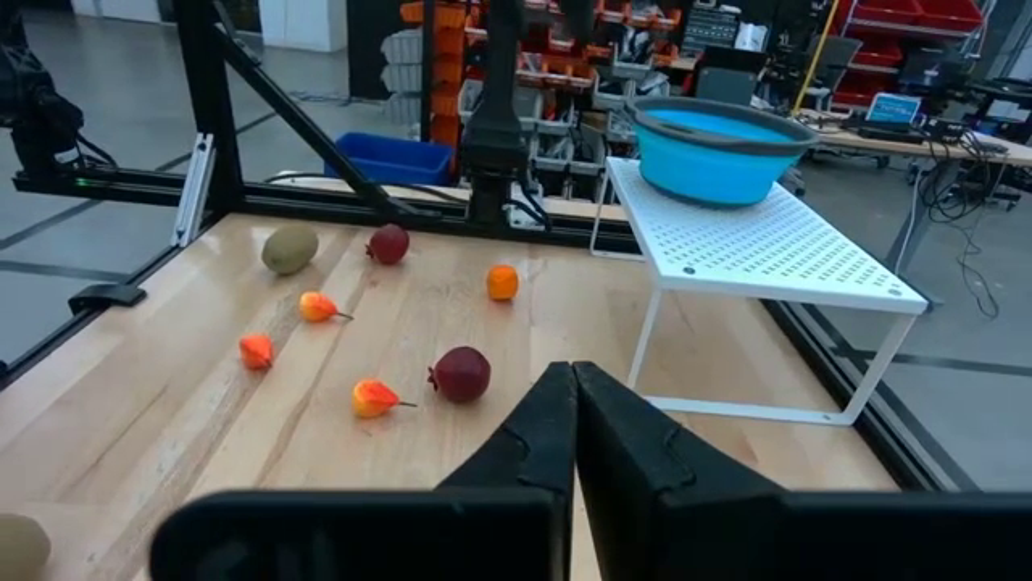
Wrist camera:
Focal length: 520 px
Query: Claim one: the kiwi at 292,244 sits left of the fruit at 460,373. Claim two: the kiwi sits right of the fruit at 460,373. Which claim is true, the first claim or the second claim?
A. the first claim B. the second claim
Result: A.
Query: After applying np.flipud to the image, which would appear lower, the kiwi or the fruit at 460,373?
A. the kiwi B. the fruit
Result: A.
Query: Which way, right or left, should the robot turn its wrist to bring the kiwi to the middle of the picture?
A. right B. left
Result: B.
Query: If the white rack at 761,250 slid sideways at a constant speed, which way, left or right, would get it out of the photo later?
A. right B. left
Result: B.
